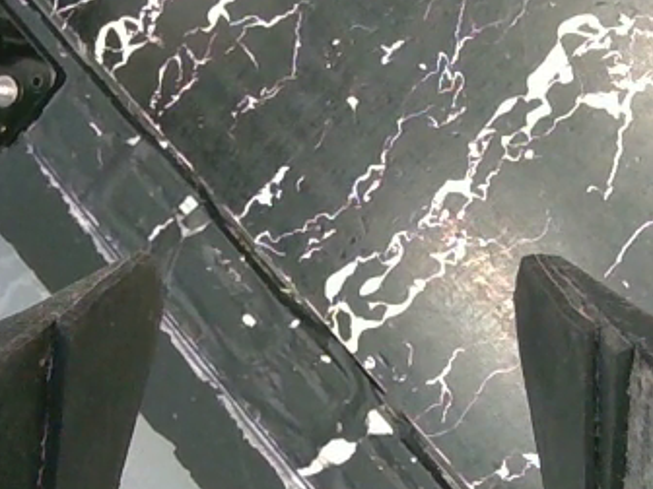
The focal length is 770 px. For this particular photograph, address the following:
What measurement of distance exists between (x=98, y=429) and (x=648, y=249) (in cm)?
31.1

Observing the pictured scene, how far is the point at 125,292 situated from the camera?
0.421ft

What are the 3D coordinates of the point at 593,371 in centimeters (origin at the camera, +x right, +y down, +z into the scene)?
(3.6, 1.7, 10.1)

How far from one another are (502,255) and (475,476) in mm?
118

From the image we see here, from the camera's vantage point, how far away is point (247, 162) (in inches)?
17.13

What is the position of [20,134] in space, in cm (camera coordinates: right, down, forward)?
(-19.2, -7.0, 48.9)

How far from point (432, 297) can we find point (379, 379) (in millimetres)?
54

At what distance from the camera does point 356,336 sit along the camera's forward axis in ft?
1.39

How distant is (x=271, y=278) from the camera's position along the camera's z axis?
0.44 m

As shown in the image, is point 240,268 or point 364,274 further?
point 240,268

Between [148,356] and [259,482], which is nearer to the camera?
[148,356]

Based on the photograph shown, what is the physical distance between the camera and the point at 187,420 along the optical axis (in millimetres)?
468

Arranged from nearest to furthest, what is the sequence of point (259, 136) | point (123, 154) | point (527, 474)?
point (527, 474) → point (259, 136) → point (123, 154)

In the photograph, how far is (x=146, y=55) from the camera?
0.45m

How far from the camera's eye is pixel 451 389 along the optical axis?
0.41m

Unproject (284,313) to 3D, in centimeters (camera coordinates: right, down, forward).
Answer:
(-2.3, 3.8, 44.0)

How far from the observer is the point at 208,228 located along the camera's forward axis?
17.77 inches

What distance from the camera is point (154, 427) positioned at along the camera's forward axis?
477 millimetres

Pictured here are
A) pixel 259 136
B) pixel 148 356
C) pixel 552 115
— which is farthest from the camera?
pixel 259 136

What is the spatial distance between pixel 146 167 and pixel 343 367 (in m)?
0.17

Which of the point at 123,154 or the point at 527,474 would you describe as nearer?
the point at 527,474

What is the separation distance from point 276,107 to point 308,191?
0.164 feet

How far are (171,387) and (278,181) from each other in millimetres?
142
